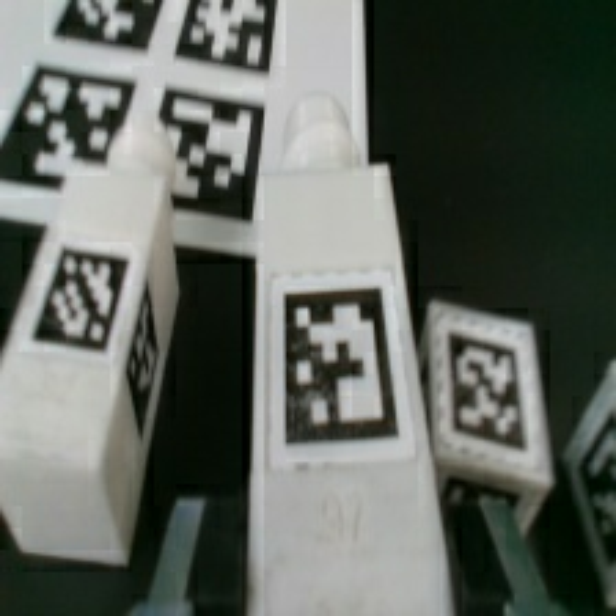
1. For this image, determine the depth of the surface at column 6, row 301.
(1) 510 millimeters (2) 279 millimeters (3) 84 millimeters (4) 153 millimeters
4
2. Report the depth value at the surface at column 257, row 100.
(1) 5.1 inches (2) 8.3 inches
2
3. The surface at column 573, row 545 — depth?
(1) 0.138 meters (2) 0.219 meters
1
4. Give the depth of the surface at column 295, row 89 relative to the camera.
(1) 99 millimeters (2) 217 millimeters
2
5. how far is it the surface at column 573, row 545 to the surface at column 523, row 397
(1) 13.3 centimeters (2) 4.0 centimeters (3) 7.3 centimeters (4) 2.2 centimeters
2
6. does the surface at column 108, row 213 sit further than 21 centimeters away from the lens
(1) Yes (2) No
2
